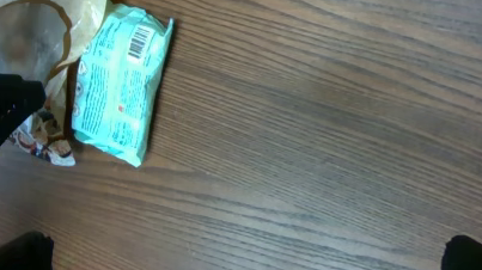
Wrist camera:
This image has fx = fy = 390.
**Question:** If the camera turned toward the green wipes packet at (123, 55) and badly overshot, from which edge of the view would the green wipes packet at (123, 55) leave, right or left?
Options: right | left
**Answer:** right

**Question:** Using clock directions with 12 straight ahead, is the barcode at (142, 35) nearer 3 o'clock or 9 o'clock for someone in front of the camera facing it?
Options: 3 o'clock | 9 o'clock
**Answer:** 3 o'clock

